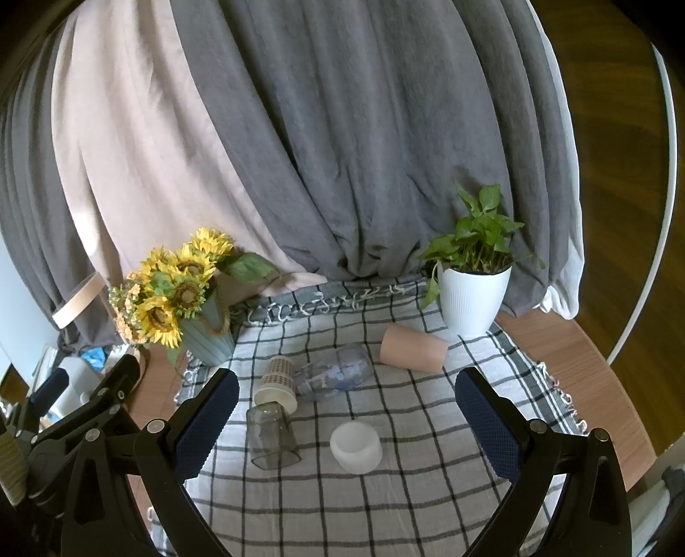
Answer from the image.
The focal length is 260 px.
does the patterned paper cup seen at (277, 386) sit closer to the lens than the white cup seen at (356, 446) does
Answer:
nope
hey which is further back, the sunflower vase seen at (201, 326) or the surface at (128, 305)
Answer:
The farther one is the sunflower vase seen at (201, 326).
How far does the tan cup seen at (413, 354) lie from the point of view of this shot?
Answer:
The tan cup seen at (413, 354) sits about 15.9 in away.
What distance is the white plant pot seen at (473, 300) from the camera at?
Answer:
Roughly 15.9 in.
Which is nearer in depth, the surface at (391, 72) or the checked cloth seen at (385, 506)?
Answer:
The checked cloth seen at (385, 506), I think.
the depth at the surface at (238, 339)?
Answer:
Approximately 22.8 in.
